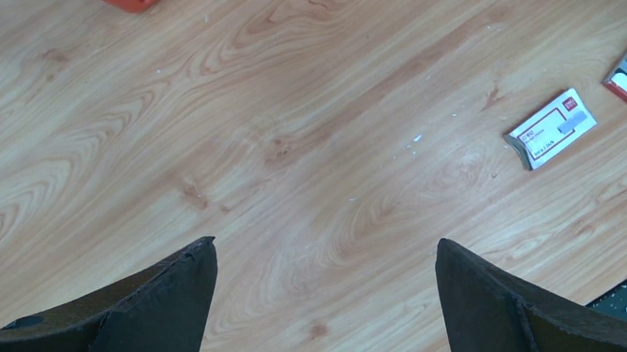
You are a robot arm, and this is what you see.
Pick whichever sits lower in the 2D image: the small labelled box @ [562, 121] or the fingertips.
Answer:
the fingertips
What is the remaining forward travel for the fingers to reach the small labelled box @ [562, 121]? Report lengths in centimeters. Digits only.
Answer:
18.9
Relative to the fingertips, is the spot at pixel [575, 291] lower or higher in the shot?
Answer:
lower
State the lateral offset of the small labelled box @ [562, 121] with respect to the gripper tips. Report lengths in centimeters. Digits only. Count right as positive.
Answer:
20.2
